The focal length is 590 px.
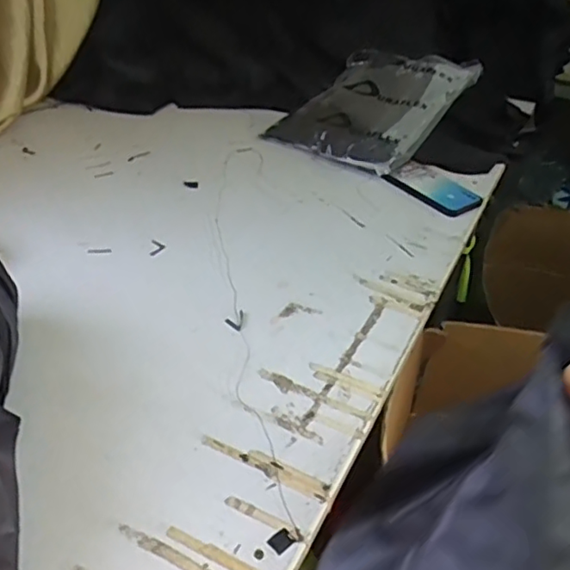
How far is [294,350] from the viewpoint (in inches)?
25.65

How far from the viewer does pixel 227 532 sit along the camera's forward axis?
485 mm

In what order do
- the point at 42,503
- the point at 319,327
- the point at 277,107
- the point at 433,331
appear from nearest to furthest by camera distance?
the point at 42,503 → the point at 319,327 → the point at 433,331 → the point at 277,107

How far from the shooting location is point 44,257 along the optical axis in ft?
2.390

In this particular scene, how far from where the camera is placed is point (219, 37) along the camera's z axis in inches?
46.03

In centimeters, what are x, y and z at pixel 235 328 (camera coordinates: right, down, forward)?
(-5.6, 4.9, 67.6)

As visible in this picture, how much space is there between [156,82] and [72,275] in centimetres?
59.6

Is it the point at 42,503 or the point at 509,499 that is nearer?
the point at 509,499

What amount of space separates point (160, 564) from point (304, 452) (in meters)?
0.157

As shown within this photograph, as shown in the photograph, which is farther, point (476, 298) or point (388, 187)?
point (476, 298)

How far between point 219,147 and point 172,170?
114 mm

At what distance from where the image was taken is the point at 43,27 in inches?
39.76

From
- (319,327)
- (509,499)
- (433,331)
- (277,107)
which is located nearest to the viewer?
(509,499)

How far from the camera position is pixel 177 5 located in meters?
1.185

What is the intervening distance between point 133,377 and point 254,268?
22.1 cm

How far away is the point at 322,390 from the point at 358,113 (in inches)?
23.83

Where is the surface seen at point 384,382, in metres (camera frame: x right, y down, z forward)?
(0.104, 0.102, 0.623)

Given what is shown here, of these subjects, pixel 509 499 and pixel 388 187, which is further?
pixel 388 187

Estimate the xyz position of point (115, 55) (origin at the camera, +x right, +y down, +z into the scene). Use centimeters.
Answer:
(-33.2, -45.0, 116.5)

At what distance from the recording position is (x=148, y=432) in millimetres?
557

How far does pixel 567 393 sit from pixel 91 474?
0.389 meters

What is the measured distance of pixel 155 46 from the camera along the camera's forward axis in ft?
3.845

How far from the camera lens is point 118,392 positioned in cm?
58.7
